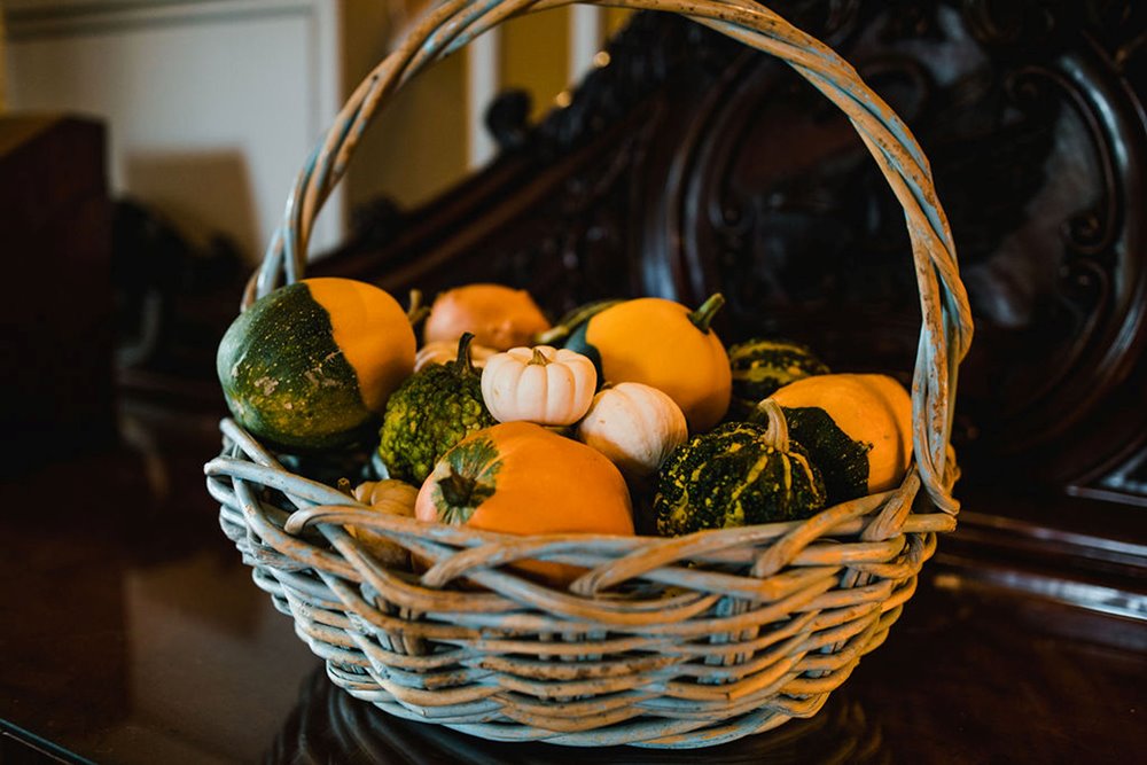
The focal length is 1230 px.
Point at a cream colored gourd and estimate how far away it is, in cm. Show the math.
Pixel: (538, 385)
Edges: (482, 385), (597, 385)
Apparent size = 597 - 482 = 115 px
Actual size: about 6.3 cm
Distance from the camera = focal length * actual size / apparent size = 1230 * 6.3 / 115 = 67.4 cm
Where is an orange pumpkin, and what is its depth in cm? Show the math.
Pixel: (527, 489)
Edges: (430, 475), (630, 505)
Apparent size = sqrt((630 - 430)^2 + (505 - 475)^2) = 202 px
Actual size: about 9.8 cm
Distance from the camera = focal length * actual size / apparent size = 1230 * 9.8 / 202 = 59.7 cm
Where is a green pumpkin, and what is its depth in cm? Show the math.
Pixel: (314, 363)
Edges: (227, 404), (408, 321)
Apparent size = sqrt((408 - 227)^2 + (404 - 321)^2) = 199 px
Actual size: about 11.6 cm
Distance from the camera = focal length * actual size / apparent size = 1230 * 11.6 / 199 = 71.7 cm
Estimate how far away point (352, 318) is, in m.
0.72
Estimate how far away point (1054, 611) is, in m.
0.82
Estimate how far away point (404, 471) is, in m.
0.71
